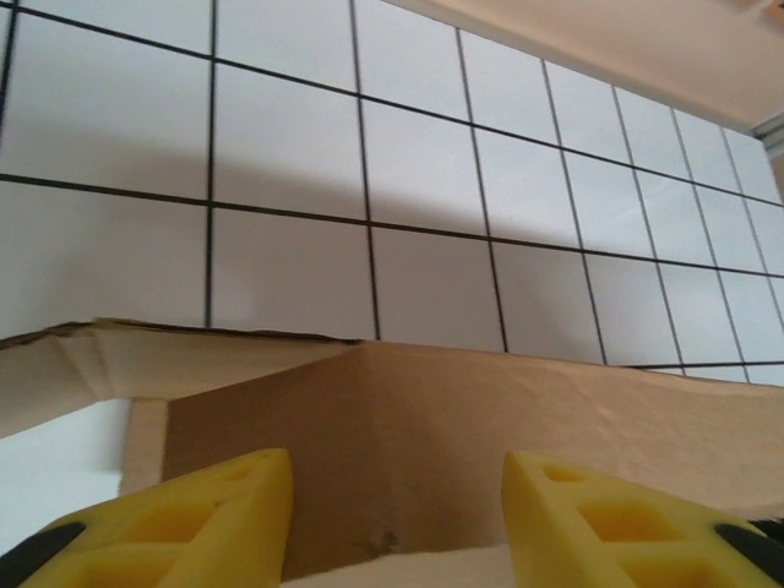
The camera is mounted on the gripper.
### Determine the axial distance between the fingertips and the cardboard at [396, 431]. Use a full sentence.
Projected onto the approach axis, the distance from the fingertips to the cardboard at [396, 431] comes to 1.3 cm.

